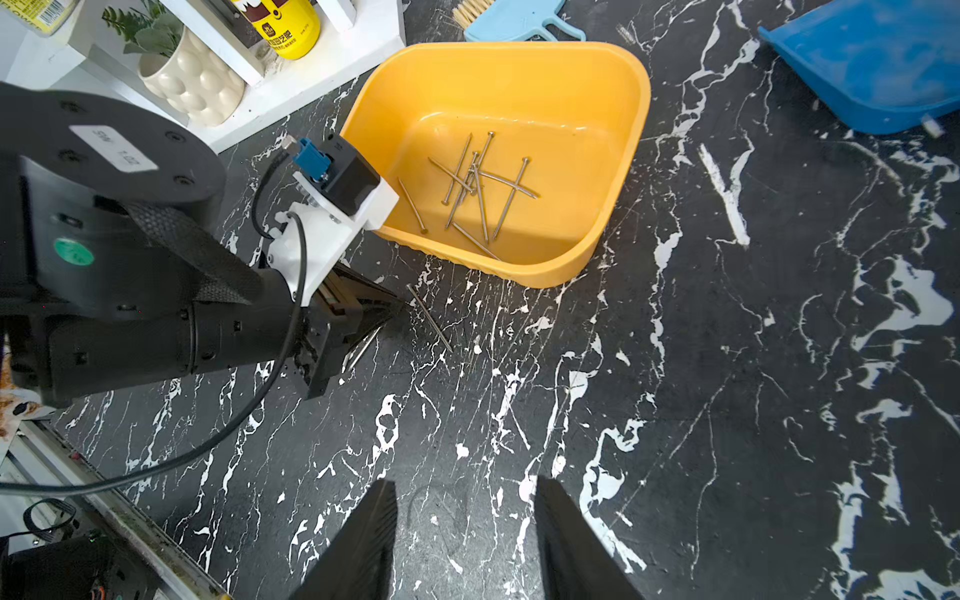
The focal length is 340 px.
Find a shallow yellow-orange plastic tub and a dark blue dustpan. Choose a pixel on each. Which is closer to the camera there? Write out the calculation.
Shallow yellow-orange plastic tub: pixel (561, 96), depth: about 27.5 cm
Dark blue dustpan: pixel (838, 38), depth: about 23.5 cm
Depths: 23.5 < 27.5
Answer: dark blue dustpan
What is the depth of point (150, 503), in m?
0.369
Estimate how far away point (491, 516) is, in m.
0.241
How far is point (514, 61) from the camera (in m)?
0.269
